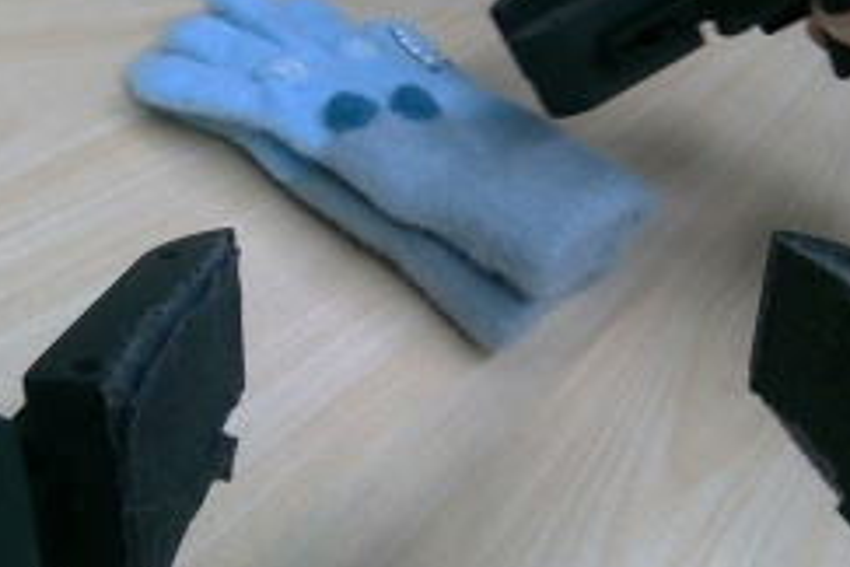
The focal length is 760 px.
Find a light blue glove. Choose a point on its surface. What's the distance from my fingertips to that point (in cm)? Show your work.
Where the fingertips would meet: at (498, 281), depth ≈ 11.4 cm
Light blue glove: at (393, 169), depth ≈ 17.7 cm
Ahead = object depth − fingertip depth = 17.7 − 11.4 = 6.3 cm
Right of the fingertips ≈ -1.9 cm
Down from the fingertips ≈ -2.2 cm
Total distance = √(ahead² + right² + down²) = √(6.3² + (-1.9)² + (-2.2)²) = 6.9 cm
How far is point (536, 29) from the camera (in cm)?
16.9
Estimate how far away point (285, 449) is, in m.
0.15
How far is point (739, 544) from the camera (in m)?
0.17
